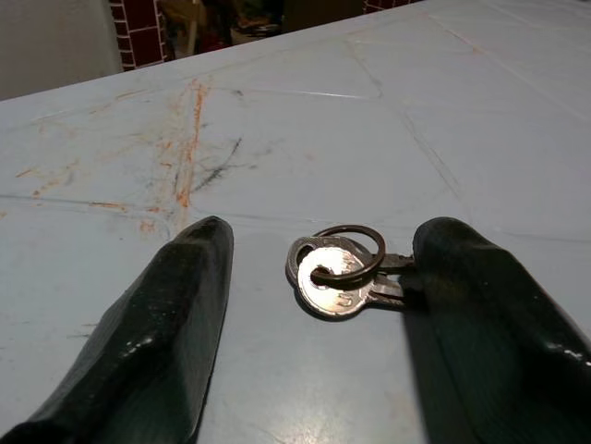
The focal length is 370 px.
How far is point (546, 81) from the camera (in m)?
0.274
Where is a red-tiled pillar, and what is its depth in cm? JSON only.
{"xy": [136, 18], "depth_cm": 52.9}
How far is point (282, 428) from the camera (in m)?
0.082
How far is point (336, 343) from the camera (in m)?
0.099
